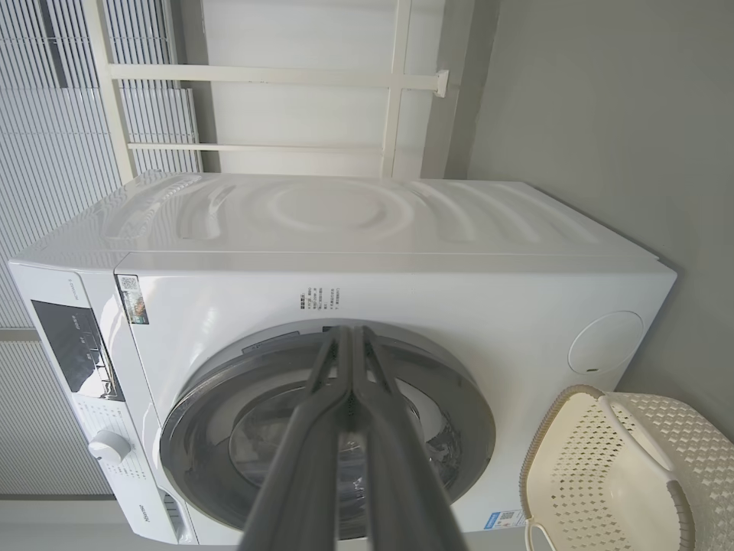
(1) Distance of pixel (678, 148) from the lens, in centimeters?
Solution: ~52.7 cm
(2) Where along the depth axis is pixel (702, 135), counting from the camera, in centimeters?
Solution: ~49.4 cm
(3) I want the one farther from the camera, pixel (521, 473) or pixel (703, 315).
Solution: pixel (521, 473)
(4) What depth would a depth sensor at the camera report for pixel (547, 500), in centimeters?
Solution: ~60.1 cm
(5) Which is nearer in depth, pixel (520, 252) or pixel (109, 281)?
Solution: pixel (109, 281)
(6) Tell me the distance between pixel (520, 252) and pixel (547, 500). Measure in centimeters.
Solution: ~41.7 cm
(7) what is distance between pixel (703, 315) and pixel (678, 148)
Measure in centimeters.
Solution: ~22.3 cm
